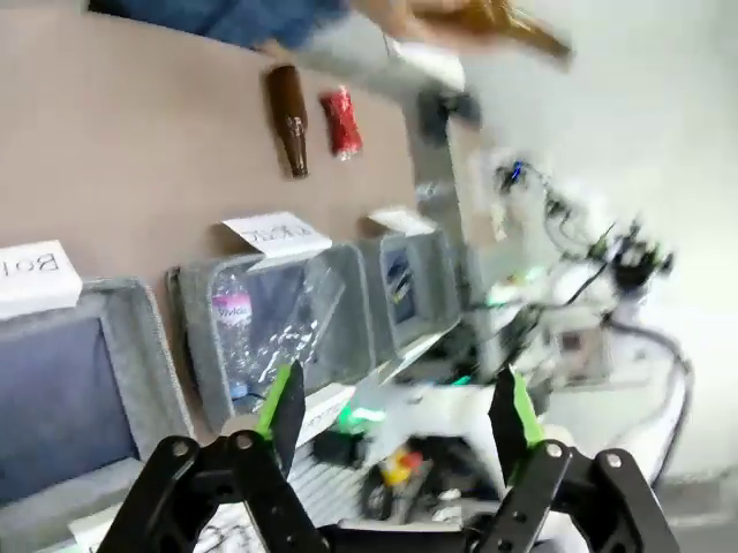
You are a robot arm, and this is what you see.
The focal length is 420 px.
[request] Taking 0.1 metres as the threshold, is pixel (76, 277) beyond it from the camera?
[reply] Yes
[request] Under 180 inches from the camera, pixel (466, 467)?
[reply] Yes
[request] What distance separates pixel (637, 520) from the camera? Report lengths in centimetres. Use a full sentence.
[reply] Along the camera's viewing axis, pixel (637, 520) is 6.9 centimetres out.
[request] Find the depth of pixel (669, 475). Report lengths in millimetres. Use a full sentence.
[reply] Relative to the camera, pixel (669, 475) sits at a depth of 2767 millimetres.
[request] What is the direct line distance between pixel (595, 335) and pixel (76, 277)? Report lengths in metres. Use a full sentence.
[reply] The straight-line distance between pixel (595, 335) and pixel (76, 277) is 2.724 metres.
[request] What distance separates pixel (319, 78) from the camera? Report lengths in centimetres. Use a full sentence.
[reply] Pixel (319, 78) appears at a camera distance of 76.3 centimetres.
